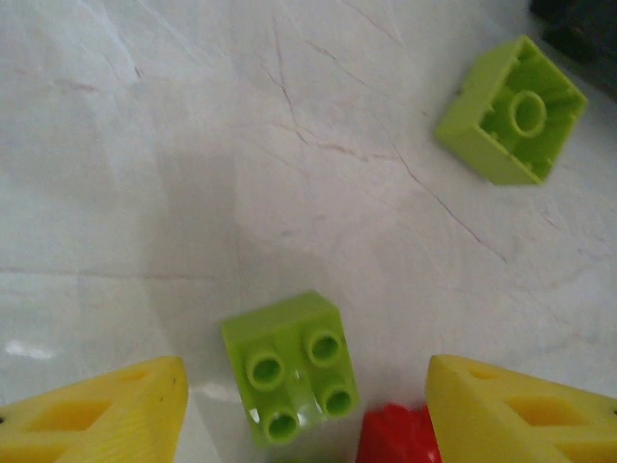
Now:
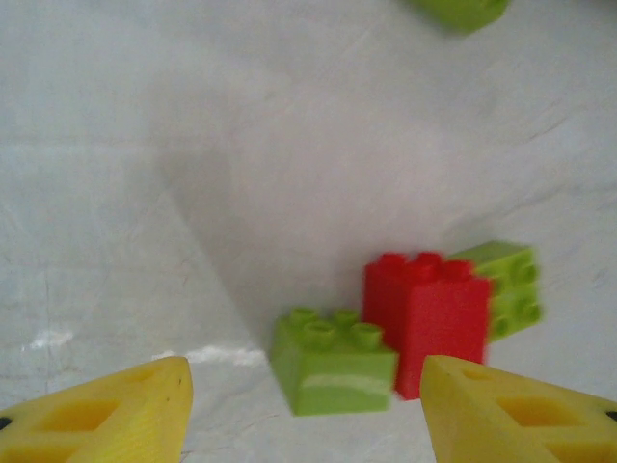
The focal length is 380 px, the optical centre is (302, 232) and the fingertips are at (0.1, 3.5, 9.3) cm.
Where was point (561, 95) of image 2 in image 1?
[586, 245]
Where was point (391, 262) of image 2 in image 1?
[391, 413]
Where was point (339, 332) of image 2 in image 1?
out of view
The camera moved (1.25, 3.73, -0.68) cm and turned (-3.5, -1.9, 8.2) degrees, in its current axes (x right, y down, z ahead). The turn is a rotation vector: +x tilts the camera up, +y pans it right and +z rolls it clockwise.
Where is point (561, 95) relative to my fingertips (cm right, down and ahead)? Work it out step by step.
Same point in image 1: (586, 245)
Lens distortion: small
Without the rotation = (586, 245) rotated by (3.5, 1.9, -8.2) degrees = (604, 179)
Parallax in y = 179 - 95 = 84 px
Pixels from centre = 179 - 232 = -53 px
Depth = (focal length · move down - pixels from centre · move ahead) / parallax = (380 · 3.73 - (-53) · (-0.68)) / 84 = (1417.4 - 36.04) / 84 = 1381.36 / 84 = 16.4 cm
Right of the camera ≈ 11.3 cm
Down from the camera ≈ -6.0 cm
Offset = (right, down, depth) - fingertips = (11.3, -6.0, 16.4) - (0.1, 3.5, 9.3) = (11.2, -9.5, 7.1) cm
Would closing now pinch that exact spot? no
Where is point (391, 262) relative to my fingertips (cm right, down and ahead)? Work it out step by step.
Same point in image 1: (391, 413)
Lens distortion: small
Without the rotation = (391, 413) rotated by (3.5, 1.9, -8.2) degrees = (425, 372)
Parallax in y = 372 - 262 = 110 px
Pixels from centre = 372 - 232 = 140 px
Depth = (focal length · move down - pixels from centre · move ahead) / parallax = (380 · 3.73 - 140 · (-0.68)) / 110 = (1417.4 - (-95.2)) / 110 = 1512.6 / 110 = 13.8 cm
Right of the camera = (x - centre x) · depth / focal length = (391 - 302) · 13.8 / 380 = 3.2 cm
Down from the camera = (y - centre y) · depth / focal length = (262 - 232) · 13.8 / 380 = 1.1 cm
Offset = (right, down, depth) - fingertips = (3.2, 1.1, 13.8) - (0.1, 3.5, 9.3) = (3.1, -2.4, 4.5) cm
Would closing now pinch that exact spot? no
